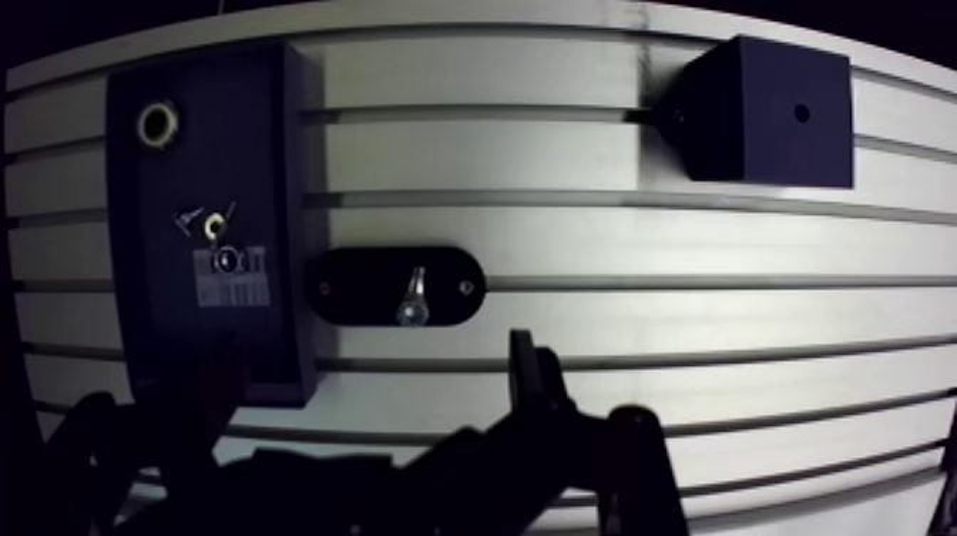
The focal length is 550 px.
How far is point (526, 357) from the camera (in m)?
0.15
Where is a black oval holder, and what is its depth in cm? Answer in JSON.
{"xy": [361, 275], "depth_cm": 30.9}
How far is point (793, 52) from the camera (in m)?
0.23
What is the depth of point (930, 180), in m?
0.31
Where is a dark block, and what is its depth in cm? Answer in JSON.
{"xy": [752, 111], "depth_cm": 23.3}
